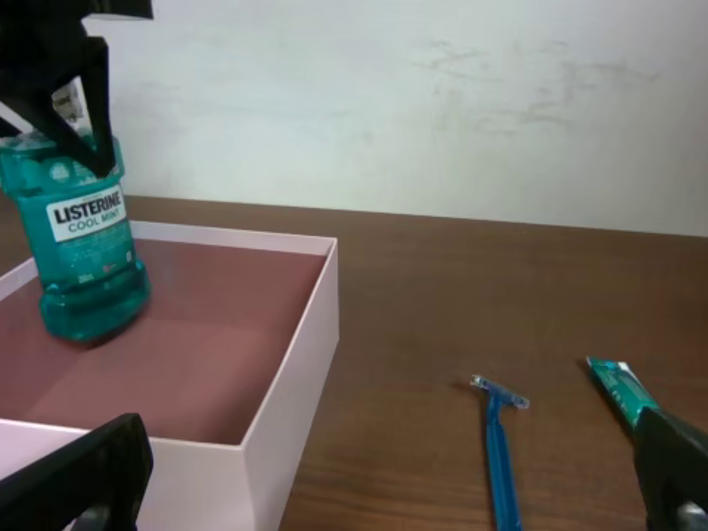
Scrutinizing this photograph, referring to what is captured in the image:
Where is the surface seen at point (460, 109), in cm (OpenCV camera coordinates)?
(12.6, -18.2, 55.3)

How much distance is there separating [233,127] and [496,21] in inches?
13.06

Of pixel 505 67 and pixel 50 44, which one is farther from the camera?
pixel 505 67

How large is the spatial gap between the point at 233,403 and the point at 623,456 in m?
0.259

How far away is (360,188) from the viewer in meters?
0.619

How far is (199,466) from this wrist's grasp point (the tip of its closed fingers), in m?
0.121

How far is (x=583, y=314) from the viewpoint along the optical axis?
43.1 cm

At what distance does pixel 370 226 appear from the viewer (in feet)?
1.948

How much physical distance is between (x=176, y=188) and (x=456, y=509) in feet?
1.799

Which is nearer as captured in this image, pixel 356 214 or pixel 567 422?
pixel 567 422

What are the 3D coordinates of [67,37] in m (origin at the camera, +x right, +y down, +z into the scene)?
(-0.153, -0.122, 0.262)

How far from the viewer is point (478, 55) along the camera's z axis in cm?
52.2

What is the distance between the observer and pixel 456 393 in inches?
13.57

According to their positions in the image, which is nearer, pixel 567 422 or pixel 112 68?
pixel 567 422

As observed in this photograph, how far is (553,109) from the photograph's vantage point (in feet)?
1.763

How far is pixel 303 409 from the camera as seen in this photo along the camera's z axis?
0.938 feet

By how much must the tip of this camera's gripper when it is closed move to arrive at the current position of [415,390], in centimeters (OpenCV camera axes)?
(4.0, 5.6, 25.3)

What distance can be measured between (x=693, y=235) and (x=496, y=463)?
484 mm

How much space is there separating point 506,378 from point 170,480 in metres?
0.251

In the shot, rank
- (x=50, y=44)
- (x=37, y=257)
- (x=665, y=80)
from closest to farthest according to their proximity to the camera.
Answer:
(x=50, y=44), (x=37, y=257), (x=665, y=80)

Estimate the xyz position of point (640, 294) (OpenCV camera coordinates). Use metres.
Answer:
(0.288, 0.029, 0.463)

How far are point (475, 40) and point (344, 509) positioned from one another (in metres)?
0.478

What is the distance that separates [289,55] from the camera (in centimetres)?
55.2

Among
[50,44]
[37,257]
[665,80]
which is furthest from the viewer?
[665,80]

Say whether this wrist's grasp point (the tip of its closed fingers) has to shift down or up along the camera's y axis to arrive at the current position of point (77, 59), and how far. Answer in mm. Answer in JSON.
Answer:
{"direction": "up", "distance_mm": 147}

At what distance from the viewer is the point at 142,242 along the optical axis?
37.9cm

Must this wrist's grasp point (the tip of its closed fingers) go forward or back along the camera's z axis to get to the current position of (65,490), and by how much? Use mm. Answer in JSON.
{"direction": "back", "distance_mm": 21}
